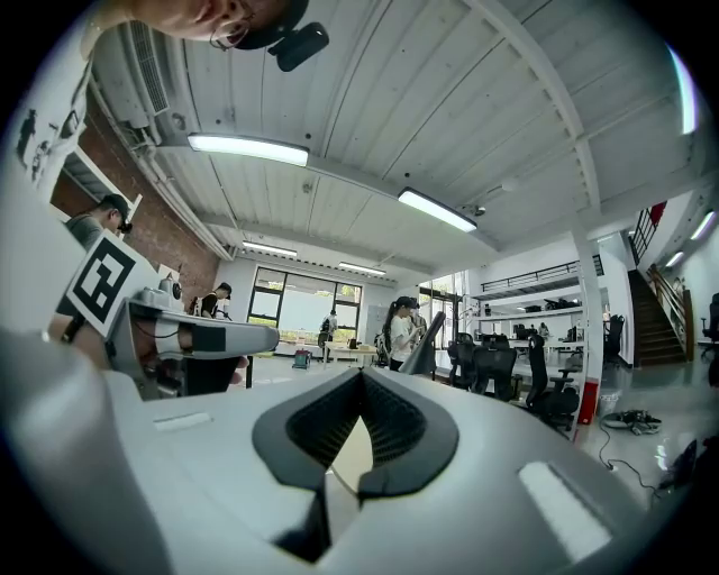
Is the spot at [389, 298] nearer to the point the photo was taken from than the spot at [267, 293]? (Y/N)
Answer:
N
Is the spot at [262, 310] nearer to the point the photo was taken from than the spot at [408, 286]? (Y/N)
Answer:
Y
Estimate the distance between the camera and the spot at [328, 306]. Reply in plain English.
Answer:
The distance from the camera to the spot at [328, 306] is 475 cm.
